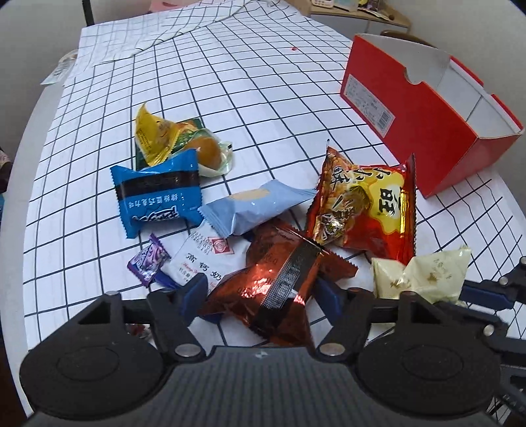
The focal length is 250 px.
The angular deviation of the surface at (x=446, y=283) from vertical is 53 degrees.
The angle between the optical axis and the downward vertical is 30 degrees.
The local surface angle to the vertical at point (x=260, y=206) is 76 degrees.
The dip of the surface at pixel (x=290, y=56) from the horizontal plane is 0 degrees.
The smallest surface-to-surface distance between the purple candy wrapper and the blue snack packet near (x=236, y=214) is 0.042 m.
